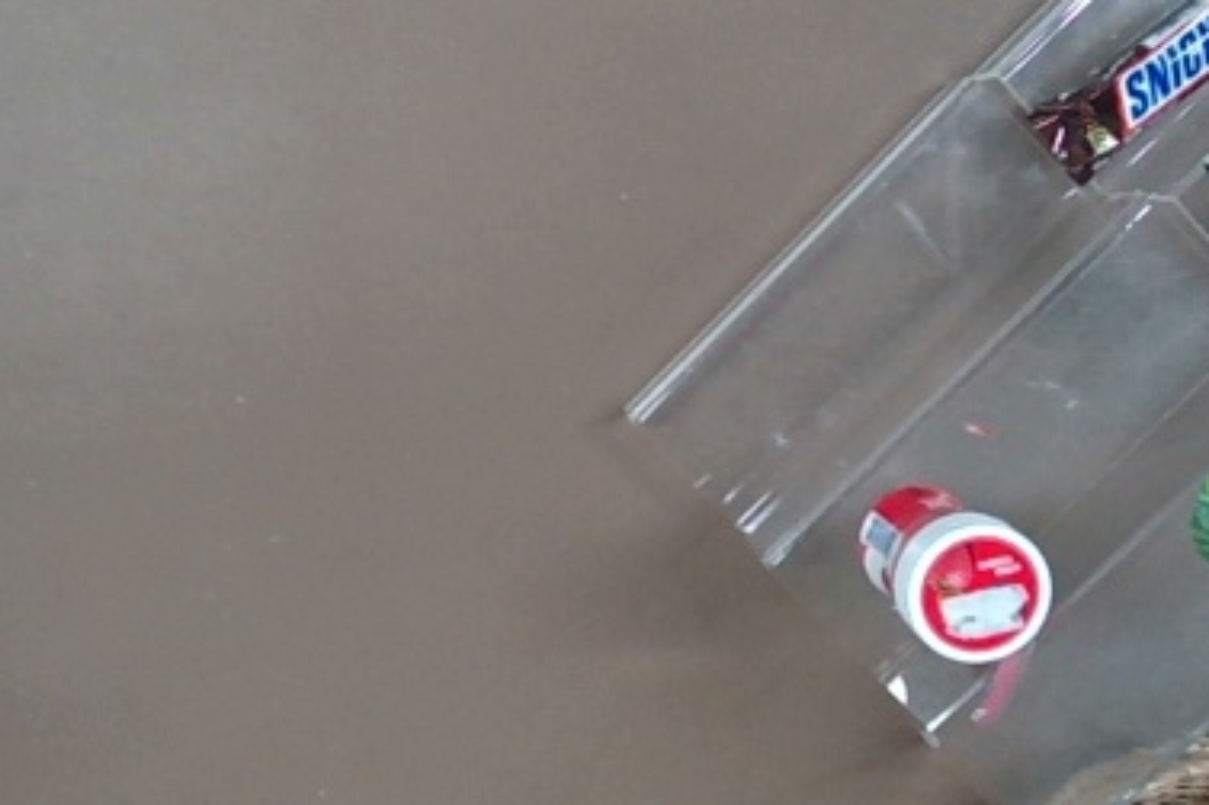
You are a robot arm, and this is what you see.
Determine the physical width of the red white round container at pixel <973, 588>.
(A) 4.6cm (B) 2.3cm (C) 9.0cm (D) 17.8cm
(A) 4.6cm
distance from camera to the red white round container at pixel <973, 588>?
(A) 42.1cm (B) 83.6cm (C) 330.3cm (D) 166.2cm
(A) 42.1cm
